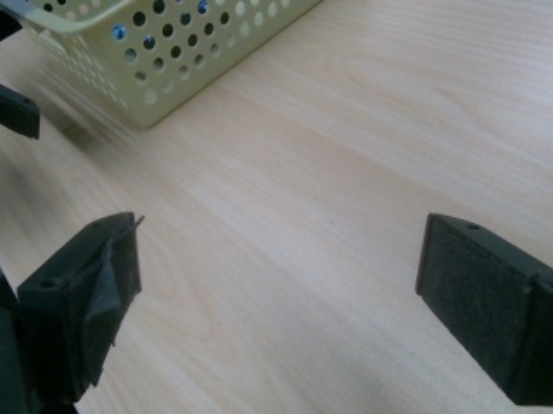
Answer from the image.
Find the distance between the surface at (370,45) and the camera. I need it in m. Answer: Seen from the camera, the surface at (370,45) lies at a depth of 0.275 metres.
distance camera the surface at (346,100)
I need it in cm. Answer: Relative to the camera, the surface at (346,100) sits at a depth of 24.5 centimetres.
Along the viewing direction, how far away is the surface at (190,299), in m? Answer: Seen from the camera, the surface at (190,299) lies at a depth of 0.180 metres.
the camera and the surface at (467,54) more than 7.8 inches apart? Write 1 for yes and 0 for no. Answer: 1
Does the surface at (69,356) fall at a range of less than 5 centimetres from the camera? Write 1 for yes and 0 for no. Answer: 0
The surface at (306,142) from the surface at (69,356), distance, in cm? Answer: In the real scene, the surface at (306,142) and the surface at (69,356) are separated by 18.7 centimetres, point to point.
